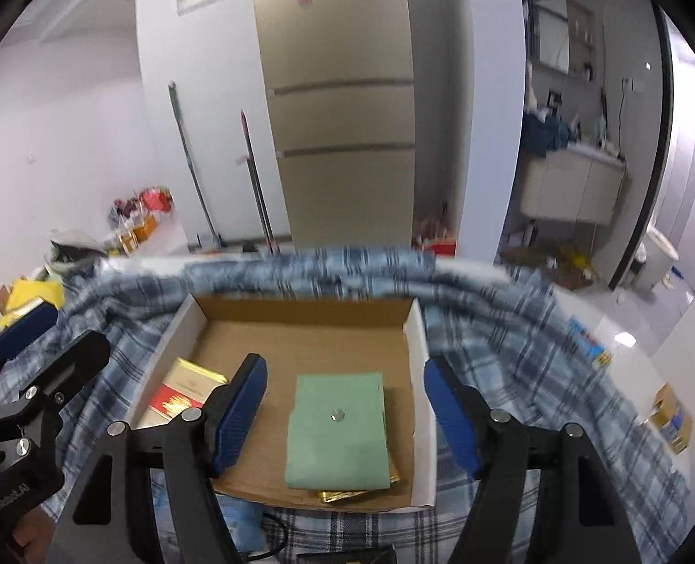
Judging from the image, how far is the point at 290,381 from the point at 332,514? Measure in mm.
127 mm
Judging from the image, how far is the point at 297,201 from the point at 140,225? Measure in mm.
2013 mm
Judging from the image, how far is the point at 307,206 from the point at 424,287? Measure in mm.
912 mm
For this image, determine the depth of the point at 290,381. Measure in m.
0.243 m
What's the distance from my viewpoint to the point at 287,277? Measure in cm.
35.0 cm
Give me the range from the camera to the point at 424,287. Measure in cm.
29.7 cm
